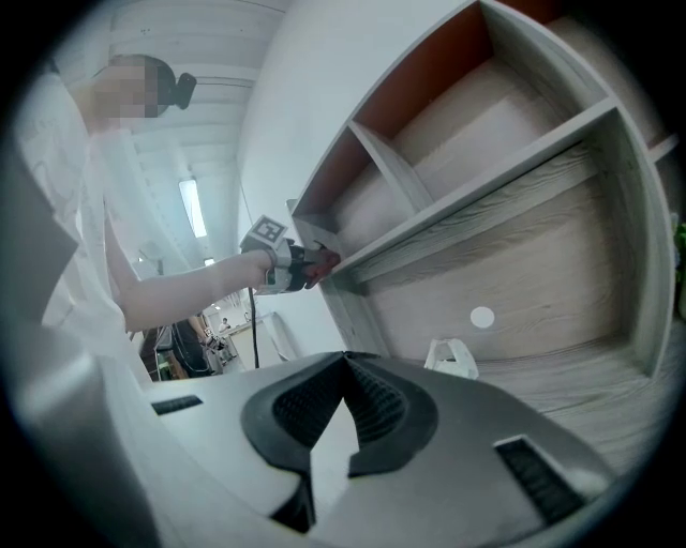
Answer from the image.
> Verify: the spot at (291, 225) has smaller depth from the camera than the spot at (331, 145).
No
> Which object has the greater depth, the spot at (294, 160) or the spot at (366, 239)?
The spot at (294, 160)
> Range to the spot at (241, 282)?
27.1cm
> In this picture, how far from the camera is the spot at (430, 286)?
34.9cm
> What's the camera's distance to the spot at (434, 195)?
29.1cm
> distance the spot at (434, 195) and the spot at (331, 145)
23.3cm
